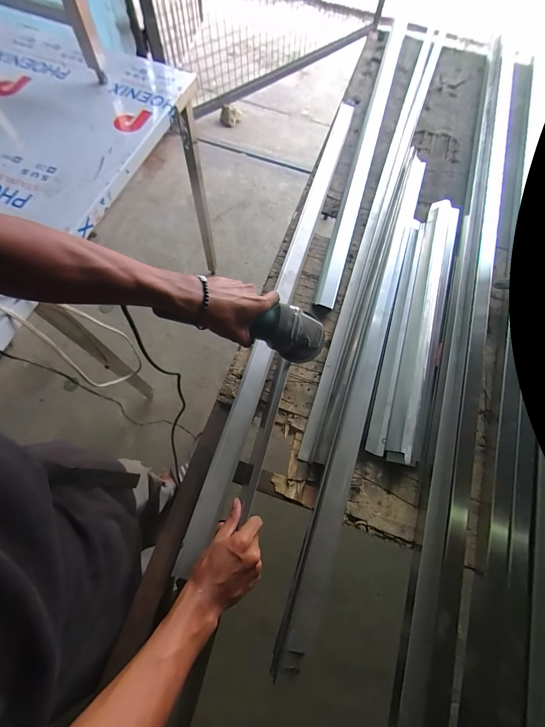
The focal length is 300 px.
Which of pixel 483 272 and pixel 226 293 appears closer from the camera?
pixel 226 293

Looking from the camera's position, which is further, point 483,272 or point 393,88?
point 393,88

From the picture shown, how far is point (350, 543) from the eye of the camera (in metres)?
1.21

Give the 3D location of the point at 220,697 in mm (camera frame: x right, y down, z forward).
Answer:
(-180, 1157, 1046)

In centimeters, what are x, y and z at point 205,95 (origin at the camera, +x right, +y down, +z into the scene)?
(-46.4, -185.5, 208.8)

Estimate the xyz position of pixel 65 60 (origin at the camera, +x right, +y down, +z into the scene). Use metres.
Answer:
(-0.573, -0.837, 0.835)

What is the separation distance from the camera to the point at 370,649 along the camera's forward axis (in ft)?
3.46

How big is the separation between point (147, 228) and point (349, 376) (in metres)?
1.66

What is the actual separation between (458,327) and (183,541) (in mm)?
652

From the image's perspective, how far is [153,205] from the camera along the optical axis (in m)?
1.71

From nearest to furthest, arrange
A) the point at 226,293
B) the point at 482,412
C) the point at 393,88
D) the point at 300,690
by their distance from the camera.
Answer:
the point at 226,293
the point at 482,412
the point at 393,88
the point at 300,690

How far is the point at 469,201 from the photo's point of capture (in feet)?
2.46

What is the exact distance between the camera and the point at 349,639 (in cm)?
110.5

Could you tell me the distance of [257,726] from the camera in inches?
38.79

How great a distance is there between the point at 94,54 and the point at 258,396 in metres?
0.92

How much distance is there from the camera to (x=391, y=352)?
1.925ft

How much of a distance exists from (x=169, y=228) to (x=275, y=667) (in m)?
1.89

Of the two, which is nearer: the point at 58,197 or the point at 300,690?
the point at 58,197

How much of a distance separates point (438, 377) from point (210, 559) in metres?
0.50

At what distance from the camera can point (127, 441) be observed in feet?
4.16

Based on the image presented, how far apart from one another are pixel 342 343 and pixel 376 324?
8.0 cm

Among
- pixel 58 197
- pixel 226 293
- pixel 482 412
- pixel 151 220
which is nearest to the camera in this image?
pixel 226 293

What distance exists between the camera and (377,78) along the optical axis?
906mm
